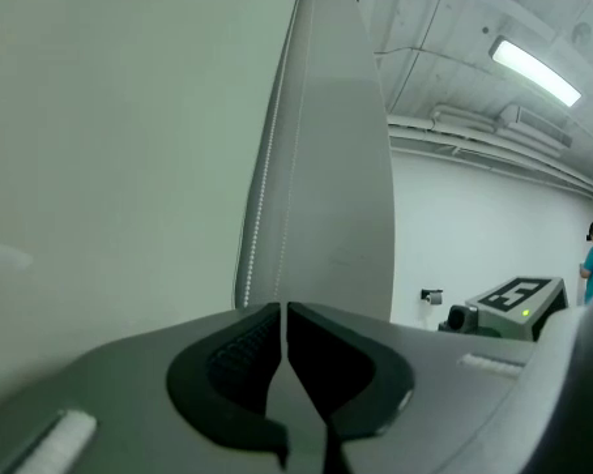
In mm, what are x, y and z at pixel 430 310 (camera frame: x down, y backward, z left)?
(763, -1757, -1333)

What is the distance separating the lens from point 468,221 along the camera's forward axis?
181.5cm

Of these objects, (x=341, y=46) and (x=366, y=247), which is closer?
(x=366, y=247)

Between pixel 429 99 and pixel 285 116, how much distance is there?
213.1 centimetres

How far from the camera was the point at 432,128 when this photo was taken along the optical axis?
1.460 m

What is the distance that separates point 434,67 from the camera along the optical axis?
1125 millimetres

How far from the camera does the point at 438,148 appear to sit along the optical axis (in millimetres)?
1822

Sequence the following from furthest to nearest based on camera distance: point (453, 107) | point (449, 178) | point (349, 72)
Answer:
point (449, 178), point (453, 107), point (349, 72)

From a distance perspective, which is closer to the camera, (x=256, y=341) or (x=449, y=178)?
(x=256, y=341)

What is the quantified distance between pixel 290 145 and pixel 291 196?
9.1 centimetres

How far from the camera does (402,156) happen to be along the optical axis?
76.94 inches

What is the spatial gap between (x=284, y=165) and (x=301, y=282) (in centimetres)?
18.0

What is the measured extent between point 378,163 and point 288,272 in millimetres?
215

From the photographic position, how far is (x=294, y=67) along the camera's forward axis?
1.086 ft

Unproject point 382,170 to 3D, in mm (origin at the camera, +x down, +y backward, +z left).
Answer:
(-101, -282, -134)

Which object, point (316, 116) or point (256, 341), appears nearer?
point (256, 341)

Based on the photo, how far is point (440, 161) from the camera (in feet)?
6.274

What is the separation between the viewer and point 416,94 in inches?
57.90

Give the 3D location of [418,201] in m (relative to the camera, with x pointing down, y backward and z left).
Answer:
(-0.344, -1.890, -1.299)

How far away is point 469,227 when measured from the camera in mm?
1806

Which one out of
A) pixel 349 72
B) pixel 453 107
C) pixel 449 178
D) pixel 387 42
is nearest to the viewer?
pixel 349 72

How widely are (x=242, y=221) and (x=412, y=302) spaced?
80.45 inches

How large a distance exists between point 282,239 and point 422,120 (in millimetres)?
1976
